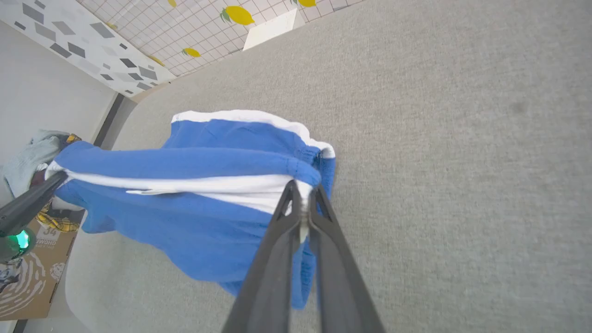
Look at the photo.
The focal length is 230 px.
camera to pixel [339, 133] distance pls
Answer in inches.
Estimated at 8.6 inches.
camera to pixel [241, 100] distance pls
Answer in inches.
Estimated at 12.6 inches.
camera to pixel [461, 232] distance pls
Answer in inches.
Estimated at 5.8 inches.
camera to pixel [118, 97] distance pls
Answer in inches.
Estimated at 69.8 inches.
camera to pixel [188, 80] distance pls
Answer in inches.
Estimated at 18.4 inches.
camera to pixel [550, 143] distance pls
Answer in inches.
Estimated at 5.5 inches.
